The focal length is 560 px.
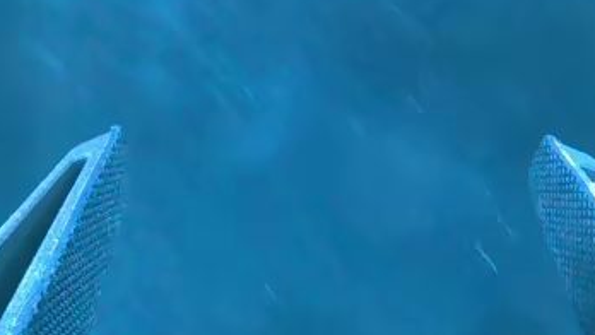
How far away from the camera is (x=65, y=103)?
0.258 m

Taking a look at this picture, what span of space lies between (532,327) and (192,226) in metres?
0.188

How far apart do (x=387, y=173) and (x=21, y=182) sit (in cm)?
17.6

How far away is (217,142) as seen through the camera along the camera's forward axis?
26.9 cm

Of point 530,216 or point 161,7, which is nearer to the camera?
point 161,7

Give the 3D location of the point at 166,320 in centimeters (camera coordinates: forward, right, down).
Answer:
(26.8, -6.4, 7.5)

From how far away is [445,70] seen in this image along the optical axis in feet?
0.939

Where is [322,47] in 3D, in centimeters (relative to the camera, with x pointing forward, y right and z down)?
(27.6, 1.2, -5.9)

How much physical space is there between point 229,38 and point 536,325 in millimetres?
220

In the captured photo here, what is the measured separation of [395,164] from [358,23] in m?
0.073

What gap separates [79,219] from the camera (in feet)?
0.328

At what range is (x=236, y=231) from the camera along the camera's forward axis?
27.2 centimetres

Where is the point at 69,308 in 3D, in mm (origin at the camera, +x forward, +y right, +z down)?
(95, -40, 25)

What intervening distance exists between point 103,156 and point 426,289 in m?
0.214

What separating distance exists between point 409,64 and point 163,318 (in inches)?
6.93

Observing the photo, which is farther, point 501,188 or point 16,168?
point 501,188

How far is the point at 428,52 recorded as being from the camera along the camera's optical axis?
28.5cm

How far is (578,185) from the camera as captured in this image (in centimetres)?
11.2

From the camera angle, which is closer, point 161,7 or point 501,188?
point 161,7

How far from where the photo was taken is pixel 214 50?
268 mm

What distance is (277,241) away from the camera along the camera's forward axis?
10.85 inches
